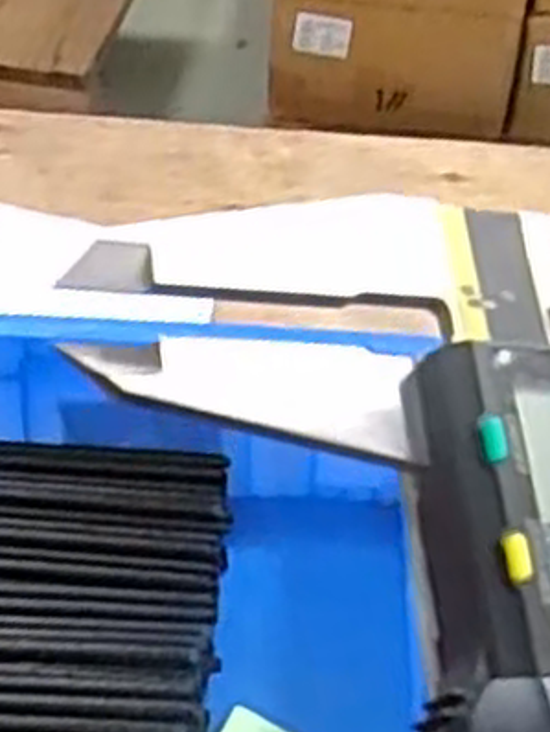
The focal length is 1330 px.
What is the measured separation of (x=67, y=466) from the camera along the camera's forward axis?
662mm

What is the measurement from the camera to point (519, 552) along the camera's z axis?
0.144 m

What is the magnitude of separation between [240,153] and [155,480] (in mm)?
367

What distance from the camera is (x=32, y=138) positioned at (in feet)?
3.167

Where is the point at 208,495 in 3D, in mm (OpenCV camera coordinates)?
(-32, 63, 650)

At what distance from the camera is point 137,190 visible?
3.025ft

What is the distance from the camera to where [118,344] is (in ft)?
2.082

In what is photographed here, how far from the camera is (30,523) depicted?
2.050 ft

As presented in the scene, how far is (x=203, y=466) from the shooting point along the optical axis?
0.669 metres

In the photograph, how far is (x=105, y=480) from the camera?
0.649 m

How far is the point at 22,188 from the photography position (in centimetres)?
91.7

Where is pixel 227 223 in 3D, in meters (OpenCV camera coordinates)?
(-0.033, -0.098, 0.917)

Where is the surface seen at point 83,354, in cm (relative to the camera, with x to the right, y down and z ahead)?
(-9.2, -0.6, 63.7)
